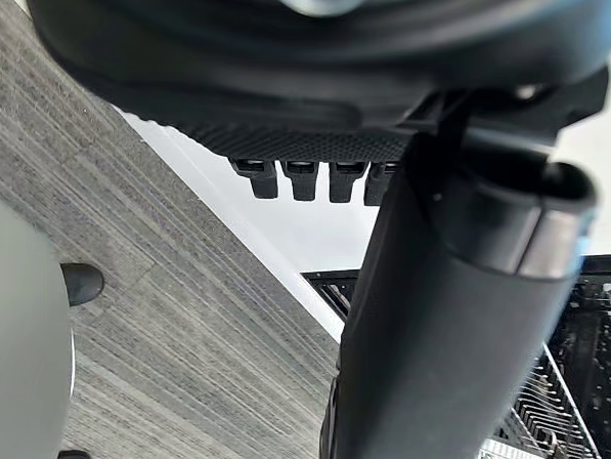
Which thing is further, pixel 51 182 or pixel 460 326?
pixel 51 182

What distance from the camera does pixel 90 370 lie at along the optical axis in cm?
53.4

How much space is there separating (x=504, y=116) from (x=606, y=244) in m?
0.295

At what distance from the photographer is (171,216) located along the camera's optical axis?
2.064 ft

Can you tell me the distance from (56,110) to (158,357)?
0.456 metres

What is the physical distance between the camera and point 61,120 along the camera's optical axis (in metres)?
0.549

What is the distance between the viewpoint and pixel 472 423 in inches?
2.20

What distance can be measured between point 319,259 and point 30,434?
45.0 cm

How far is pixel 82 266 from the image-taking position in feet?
1.756

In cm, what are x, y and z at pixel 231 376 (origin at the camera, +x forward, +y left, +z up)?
(66.0, 15.8, -31.7)

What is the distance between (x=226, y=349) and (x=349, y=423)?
0.656m

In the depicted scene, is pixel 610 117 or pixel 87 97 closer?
pixel 610 117

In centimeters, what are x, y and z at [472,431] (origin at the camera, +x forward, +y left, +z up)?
(5.7, -3.3, -4.0)

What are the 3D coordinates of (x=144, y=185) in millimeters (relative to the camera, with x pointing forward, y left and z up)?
(609, 299, 81)

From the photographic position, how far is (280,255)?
64.2cm

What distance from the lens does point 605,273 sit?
260 millimetres

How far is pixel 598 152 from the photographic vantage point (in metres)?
0.201

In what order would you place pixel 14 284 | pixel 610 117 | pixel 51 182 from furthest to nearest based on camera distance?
pixel 51 182, pixel 610 117, pixel 14 284

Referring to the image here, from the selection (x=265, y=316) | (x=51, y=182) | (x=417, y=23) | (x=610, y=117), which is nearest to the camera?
(x=417, y=23)

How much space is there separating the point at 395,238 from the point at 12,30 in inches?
29.06

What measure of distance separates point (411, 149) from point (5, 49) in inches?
28.29

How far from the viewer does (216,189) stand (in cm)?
59.3
